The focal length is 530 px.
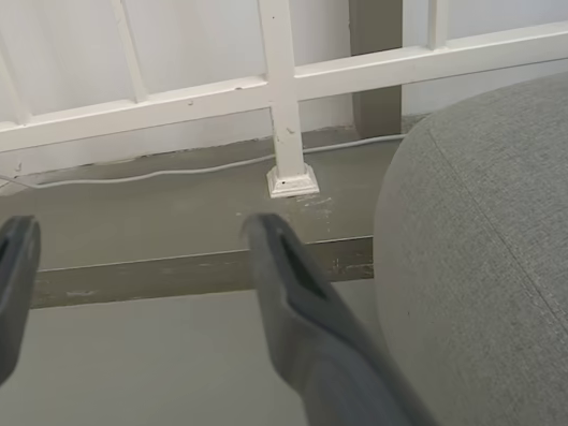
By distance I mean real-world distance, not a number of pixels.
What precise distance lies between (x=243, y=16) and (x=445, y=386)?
75.0cm

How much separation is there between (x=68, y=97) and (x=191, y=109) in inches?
14.62

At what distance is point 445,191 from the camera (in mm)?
419

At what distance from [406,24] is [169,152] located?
1.522ft

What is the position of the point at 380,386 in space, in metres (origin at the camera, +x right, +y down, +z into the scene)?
(0.013, 0.024, 0.080)

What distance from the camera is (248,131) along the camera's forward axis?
1.038 meters

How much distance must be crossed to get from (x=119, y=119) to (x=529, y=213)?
561 millimetres

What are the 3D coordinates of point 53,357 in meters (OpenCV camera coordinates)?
(-0.315, 0.207, 0.694)

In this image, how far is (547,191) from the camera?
1.197 ft

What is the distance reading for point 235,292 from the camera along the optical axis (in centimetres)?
78.0

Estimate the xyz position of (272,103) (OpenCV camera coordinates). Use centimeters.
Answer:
(-1.6, -15.6, 77.4)

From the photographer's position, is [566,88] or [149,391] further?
[149,391]

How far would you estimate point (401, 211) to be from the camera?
468mm

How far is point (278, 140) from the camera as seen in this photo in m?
0.807

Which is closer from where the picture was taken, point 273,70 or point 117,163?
point 273,70

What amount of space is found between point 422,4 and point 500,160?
60.8 cm

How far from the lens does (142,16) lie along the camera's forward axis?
0.918 m

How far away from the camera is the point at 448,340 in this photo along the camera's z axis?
0.376 m

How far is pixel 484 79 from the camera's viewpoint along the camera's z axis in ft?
3.391

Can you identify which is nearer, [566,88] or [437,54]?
[566,88]

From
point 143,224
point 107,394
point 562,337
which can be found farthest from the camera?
point 143,224

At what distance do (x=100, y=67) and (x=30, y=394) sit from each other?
61.1cm

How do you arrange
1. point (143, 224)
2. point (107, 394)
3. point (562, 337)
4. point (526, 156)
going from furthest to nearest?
point (143, 224), point (107, 394), point (526, 156), point (562, 337)
